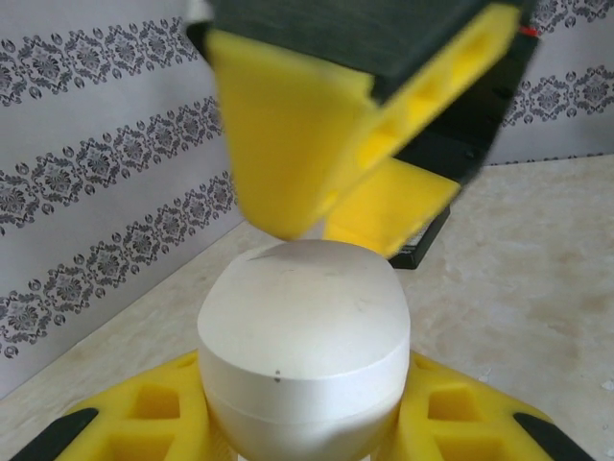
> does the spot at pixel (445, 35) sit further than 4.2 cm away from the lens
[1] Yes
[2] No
1
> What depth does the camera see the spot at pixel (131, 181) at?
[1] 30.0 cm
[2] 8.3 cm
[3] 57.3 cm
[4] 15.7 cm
3
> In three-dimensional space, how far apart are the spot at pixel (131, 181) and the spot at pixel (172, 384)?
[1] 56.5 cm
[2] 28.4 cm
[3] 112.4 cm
1
